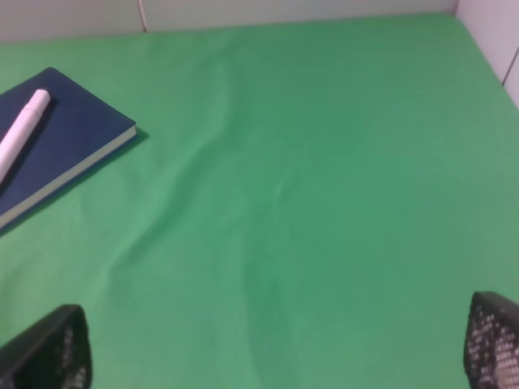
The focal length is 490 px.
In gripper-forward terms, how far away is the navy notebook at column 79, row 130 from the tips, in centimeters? 39.2 cm
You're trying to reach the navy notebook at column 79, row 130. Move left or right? Left
